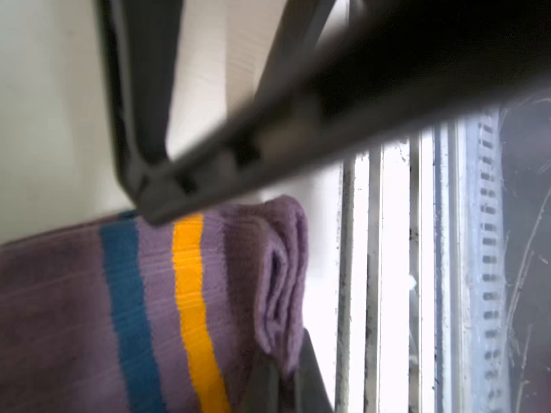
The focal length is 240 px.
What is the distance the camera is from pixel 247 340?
84 millimetres

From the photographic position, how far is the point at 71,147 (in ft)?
0.269

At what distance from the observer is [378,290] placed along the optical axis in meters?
0.121

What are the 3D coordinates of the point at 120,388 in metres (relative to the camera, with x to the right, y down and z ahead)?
(-0.045, 0.050, 0.072)

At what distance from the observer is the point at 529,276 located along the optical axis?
0.540 ft

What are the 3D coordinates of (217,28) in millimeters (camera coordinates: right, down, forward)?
(-25, -71, 103)

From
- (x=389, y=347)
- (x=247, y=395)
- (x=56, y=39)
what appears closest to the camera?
(x=247, y=395)

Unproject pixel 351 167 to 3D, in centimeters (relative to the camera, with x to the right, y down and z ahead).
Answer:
(4.0, -1.9, 12.2)

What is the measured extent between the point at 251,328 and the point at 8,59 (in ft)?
0.370

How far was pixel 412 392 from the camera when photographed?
124 millimetres

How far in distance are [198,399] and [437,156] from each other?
165mm

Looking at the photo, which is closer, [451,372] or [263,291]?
[263,291]

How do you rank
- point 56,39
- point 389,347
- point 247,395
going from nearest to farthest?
1. point 247,395
2. point 56,39
3. point 389,347

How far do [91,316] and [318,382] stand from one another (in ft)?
0.219

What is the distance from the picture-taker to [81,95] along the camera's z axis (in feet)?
0.276

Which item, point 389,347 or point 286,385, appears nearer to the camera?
point 286,385

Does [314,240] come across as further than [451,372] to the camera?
No

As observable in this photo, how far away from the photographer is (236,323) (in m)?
0.084

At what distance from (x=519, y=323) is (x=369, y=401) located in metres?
0.130

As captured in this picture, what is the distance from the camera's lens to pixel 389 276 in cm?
12.4

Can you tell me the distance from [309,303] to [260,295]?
4.3cm

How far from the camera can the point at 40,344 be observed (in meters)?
0.066
